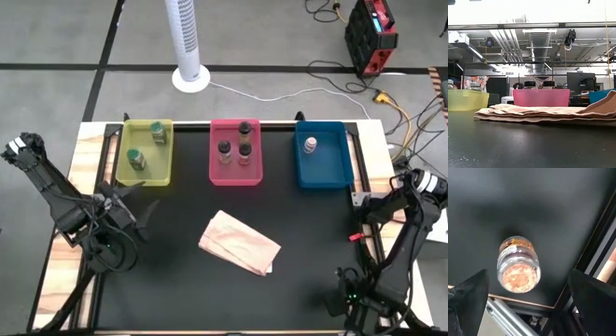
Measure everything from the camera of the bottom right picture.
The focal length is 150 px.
- In this picture, how far from the camera is the pinkish-filled jar at (519, 263)?
Options: 75 mm | 24 mm | 133 mm | 43 mm
- 133 mm
- The pinkish-filled jar at (519, 263), left or right of the fingertips, and how much?
- Left: 10 mm
